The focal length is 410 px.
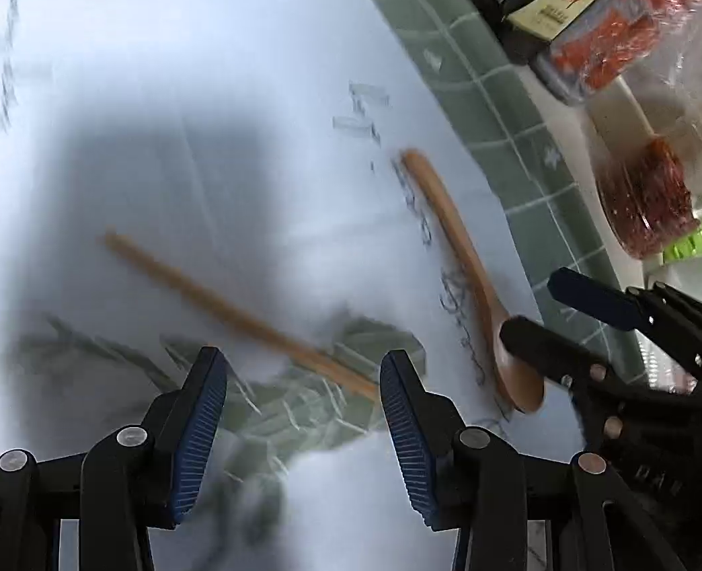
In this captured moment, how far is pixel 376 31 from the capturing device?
0.766 ft

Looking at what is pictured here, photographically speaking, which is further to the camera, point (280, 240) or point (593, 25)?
point (593, 25)

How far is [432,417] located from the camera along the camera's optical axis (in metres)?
0.09

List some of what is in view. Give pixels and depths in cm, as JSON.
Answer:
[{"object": "white printed cloth", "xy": [97, 75], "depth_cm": 13.8}]

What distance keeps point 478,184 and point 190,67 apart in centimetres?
16.8

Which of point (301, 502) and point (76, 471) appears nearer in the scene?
point (76, 471)

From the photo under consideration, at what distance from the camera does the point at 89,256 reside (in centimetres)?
12.2

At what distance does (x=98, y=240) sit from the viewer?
0.12 m

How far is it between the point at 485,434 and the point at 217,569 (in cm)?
10.4

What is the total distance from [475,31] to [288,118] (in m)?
0.18

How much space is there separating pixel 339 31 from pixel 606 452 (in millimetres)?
252

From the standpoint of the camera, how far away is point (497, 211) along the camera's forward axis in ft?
0.75

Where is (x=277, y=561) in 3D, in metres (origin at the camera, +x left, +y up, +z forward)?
(0.023, -0.101, 0.125)

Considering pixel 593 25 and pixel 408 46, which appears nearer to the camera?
pixel 408 46

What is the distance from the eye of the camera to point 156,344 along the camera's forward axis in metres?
0.13

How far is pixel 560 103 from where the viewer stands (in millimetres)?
345

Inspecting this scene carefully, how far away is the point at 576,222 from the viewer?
0.25 metres

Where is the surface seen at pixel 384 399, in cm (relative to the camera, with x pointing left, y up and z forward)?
(-1.0, -3.4, 12.0)
